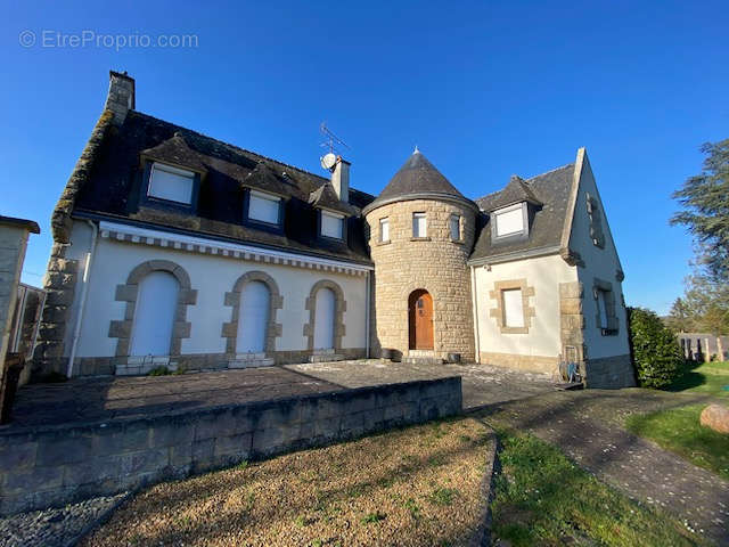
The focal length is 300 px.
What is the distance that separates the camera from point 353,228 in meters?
13.2

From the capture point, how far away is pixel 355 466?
346cm

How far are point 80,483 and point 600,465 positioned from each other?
5.70 m

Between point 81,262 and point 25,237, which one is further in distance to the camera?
point 81,262

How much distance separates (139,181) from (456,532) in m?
10.5

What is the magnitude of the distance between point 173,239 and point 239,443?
6464 millimetres

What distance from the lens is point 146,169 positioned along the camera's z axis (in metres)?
8.41

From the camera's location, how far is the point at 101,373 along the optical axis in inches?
276

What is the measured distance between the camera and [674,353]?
1069 centimetres

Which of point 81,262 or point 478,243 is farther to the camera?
point 478,243

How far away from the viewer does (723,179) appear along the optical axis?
18.4 metres

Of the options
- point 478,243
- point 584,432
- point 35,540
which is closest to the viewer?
point 35,540

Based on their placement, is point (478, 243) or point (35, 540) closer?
point (35, 540)

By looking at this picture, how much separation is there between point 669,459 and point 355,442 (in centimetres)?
429

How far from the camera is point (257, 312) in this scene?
9.45 m

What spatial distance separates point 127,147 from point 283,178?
5100 millimetres

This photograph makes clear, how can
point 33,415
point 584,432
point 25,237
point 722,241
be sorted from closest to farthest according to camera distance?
point 25,237
point 33,415
point 584,432
point 722,241

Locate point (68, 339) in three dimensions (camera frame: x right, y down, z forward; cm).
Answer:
(-654, 145, 670)

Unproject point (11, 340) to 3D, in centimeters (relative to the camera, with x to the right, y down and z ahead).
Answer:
(-610, 115, 525)

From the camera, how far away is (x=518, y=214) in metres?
11.3

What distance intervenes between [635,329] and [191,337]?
1502 centimetres

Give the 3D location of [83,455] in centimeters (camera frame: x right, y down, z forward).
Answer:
(-252, 163, 272)

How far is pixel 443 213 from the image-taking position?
1173cm
